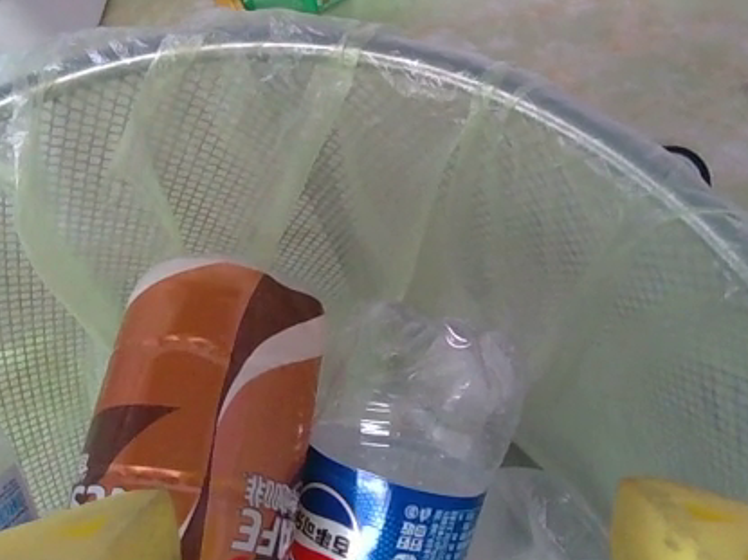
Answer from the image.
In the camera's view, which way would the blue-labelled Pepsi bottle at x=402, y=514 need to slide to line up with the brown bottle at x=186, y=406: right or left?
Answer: left
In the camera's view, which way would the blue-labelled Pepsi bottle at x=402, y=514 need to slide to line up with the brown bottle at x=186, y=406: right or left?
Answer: left
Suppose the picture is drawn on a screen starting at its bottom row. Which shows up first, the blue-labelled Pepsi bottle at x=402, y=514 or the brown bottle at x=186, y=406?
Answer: the blue-labelled Pepsi bottle
